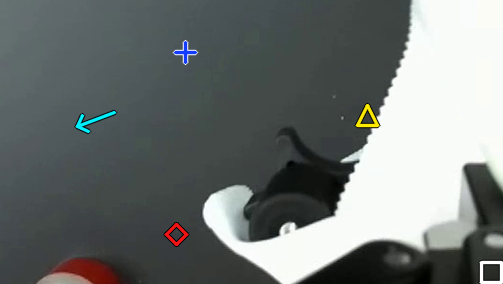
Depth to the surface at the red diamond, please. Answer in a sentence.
The surface at the red diamond sits about 48.2 cm away.
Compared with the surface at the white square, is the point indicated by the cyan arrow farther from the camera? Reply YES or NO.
YES
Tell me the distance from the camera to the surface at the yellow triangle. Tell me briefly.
Maybe 43.1 cm.
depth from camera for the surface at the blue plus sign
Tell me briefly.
Somewhere near 44.6 cm.
